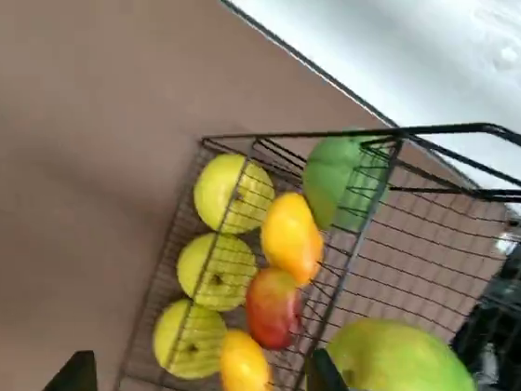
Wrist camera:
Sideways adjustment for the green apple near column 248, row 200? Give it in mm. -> right: 39
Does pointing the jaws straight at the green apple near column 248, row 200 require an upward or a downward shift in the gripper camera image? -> up
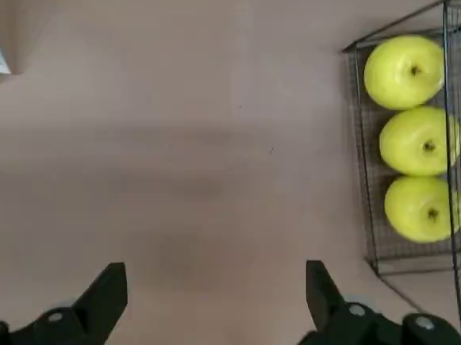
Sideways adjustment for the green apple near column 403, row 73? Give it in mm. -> right: 247
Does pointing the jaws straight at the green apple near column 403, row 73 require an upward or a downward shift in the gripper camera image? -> up
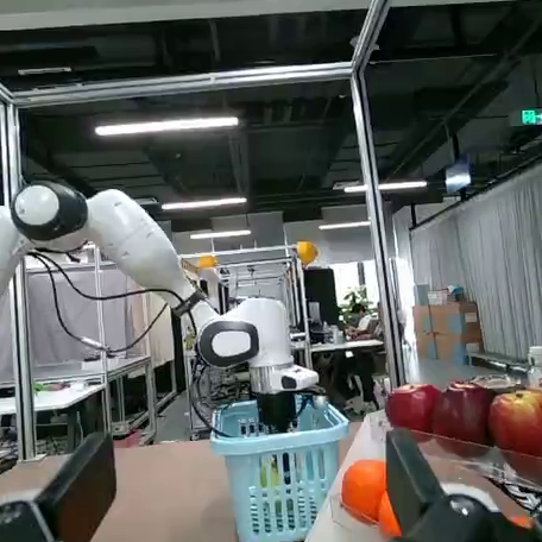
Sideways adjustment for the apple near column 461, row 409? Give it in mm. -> right: 216
